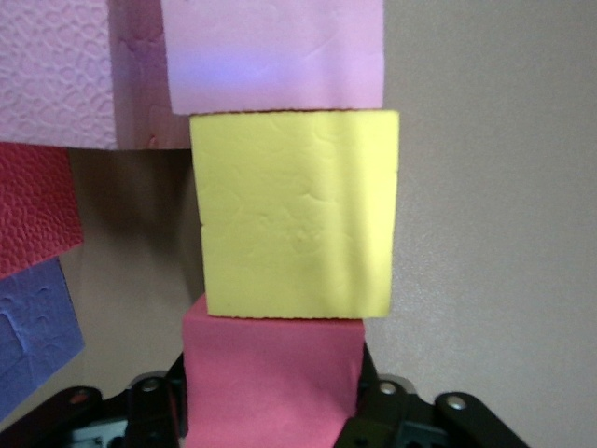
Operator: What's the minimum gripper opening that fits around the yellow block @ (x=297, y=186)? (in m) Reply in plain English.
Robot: The span of the yellow block @ (x=297, y=186) from edge to edge is 0.058 metres.
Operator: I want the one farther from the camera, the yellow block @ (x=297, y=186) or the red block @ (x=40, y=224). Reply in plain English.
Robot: Of the pair the yellow block @ (x=297, y=186) and the red block @ (x=40, y=224), the one farther out is the red block.
